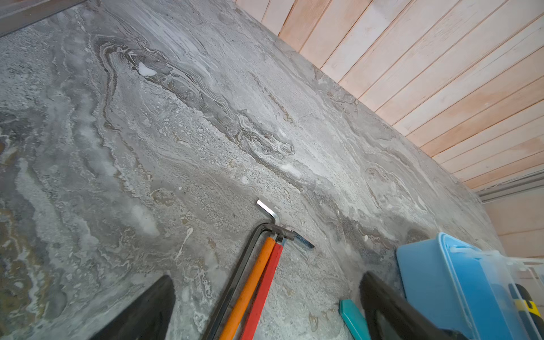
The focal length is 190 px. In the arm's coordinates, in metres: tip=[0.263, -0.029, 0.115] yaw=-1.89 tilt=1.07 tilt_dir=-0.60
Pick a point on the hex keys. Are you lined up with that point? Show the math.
Hex keys: pixel (258, 265)
Going straight down, the gripper lands at: (211, 291)
Error right in the picture ≈ 0.044 m
Error up in the picture ≈ 0.022 m
Picture right, in the arm's axes = (cos(yaw), sin(yaw)) = (cos(-1.89), sin(-1.89)) = (-0.314, -0.949)
Picture up, in the arm's axes = (-sin(yaw), cos(yaw)) = (0.949, -0.314)
Move = error right × picture right + error up × picture up = 0.044 × (-0.314, -0.949) + 0.022 × (0.949, -0.314) = (0.007, -0.049) m
Target = tip + move = (0.263, -0.029) + (0.007, -0.049) = (0.270, -0.078) m
Distance to move = √(0.007² + (-0.049)²) = 0.049 m
Lined up (within 0.02 m)? 0.049 ≥ 0.02, so no
